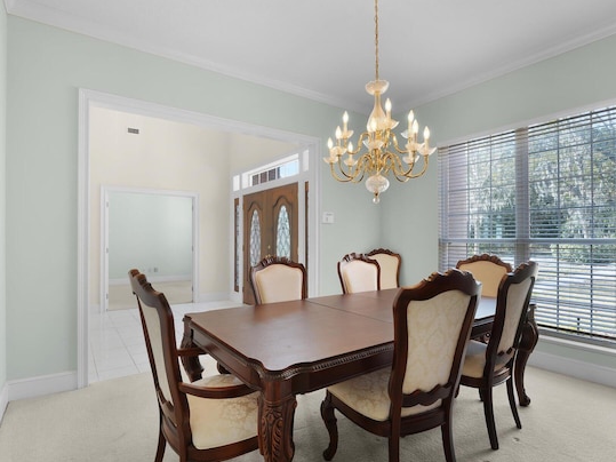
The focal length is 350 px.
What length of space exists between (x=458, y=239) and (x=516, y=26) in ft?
6.48

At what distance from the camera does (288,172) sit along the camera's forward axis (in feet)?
16.4

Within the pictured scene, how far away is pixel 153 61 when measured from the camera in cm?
301

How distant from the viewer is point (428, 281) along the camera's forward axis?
1347mm

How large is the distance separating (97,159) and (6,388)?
13.3 ft

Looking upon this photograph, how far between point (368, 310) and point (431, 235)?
7.37ft

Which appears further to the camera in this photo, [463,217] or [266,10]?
[463,217]

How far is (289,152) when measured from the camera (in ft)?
16.3

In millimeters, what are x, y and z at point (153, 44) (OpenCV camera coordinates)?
(-1337, -1612, 2954)

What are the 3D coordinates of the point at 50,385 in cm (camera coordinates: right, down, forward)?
(-192, 115, 247)

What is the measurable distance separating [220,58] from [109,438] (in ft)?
10.2

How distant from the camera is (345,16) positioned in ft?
8.73

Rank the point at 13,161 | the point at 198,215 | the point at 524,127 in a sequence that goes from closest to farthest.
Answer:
1. the point at 13,161
2. the point at 524,127
3. the point at 198,215

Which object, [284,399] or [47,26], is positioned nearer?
[284,399]

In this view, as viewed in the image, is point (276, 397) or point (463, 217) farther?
point (463, 217)

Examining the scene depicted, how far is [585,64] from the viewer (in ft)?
9.83

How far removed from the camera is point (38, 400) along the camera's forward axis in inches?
92.7

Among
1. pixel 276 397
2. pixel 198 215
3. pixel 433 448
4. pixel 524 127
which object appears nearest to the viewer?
pixel 276 397

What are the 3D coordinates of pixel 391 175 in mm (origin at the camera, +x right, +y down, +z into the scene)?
(1064, -710, 4529)

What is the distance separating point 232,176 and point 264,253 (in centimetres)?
185

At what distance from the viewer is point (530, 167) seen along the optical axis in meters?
3.32

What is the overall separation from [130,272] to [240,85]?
2.63 m

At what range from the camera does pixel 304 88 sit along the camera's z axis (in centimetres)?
388
